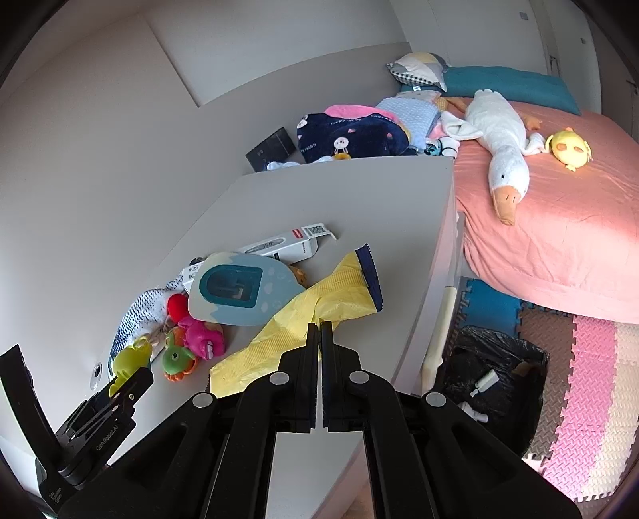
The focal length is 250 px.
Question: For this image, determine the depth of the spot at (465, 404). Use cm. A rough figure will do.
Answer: 59 centimeters

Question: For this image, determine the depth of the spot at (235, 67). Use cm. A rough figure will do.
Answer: 47 centimeters

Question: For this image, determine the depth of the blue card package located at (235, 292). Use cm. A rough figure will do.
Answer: 21 centimeters

